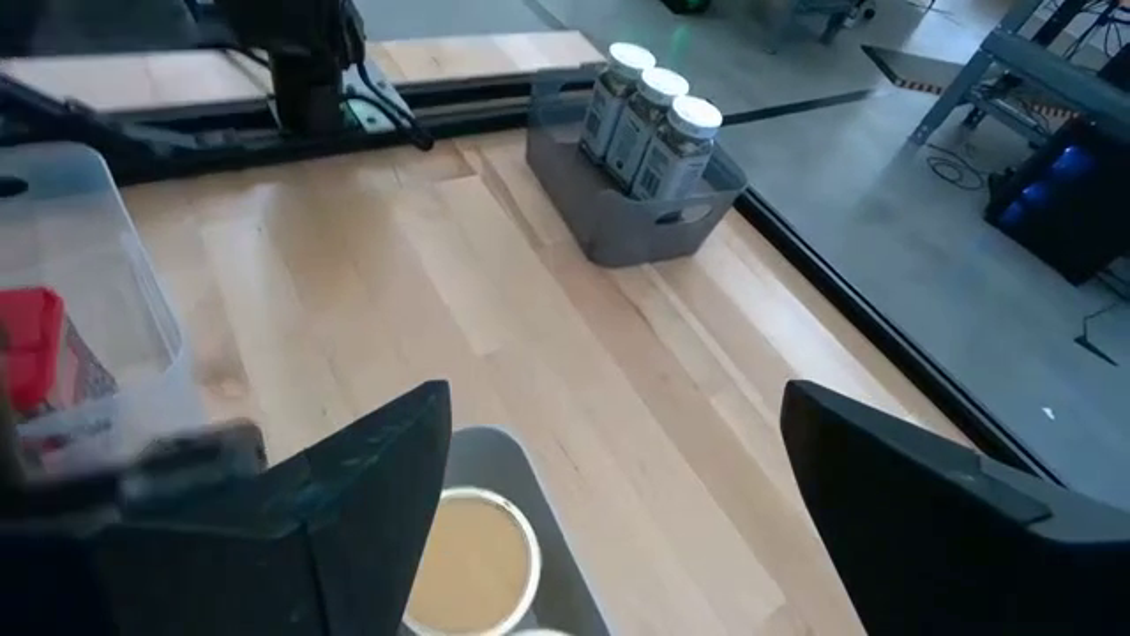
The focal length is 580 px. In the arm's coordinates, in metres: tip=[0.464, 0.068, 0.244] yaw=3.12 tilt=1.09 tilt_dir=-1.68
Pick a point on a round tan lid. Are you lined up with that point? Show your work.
Round tan lid: pixel (470, 564)
Spot straight below the gripper: (532, 611)
Error right in the image: about -0.024 m
Error up in the image: about 0.015 m
Image right, in the arm's axes = (cos(yaw), sin(yaw)) = (cos(3.12), sin(3.12)) = (-1.000, 0.022)
Image up, in the arm's axes = (-sin(yaw), cos(yaw)) = (-0.022, -1.000)
Move = error right * image right + error up * image up = -0.024 * (-1.000, 0.022) + 0.015 * (-0.022, -1.000) = (0.024, -0.016) m
Goal = tip + move = (0.464, 0.068) + (0.024, -0.016) = (0.488, 0.052) m
Length of the move = sqrt(0.024^2 + (-0.016)^2) = 0.029 m
Lined up (within 0.02 m)? 0.029 >= 0.02, so no
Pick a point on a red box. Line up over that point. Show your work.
Red box: pixel (32, 354)
Spot straight below the gripper: (532, 611)
Error right in the image: about -0.230 m
Error up in the image: about 0.099 m
Image right, in the arm's axes = (cos(yaw), sin(yaw)) = (cos(3.12), sin(3.12)) = (-1.000, 0.022)
Image up, in the arm's axes = (-sin(yaw), cos(yaw)) = (-0.022, -1.000)
Move = error right * image right + error up * image up = -0.230 * (-1.000, 0.022) + 0.099 * (-0.022, -1.000) = (0.228, -0.104) m
Goal = tip + move = (0.464, 0.068) + (0.228, -0.104) = (0.692, -0.036) m
Length of the move = sqrt(0.228^2 + (-0.104)^2) = 0.251 m
Already lined up (within 0.02 m)? 0.251 >= 0.02, so no
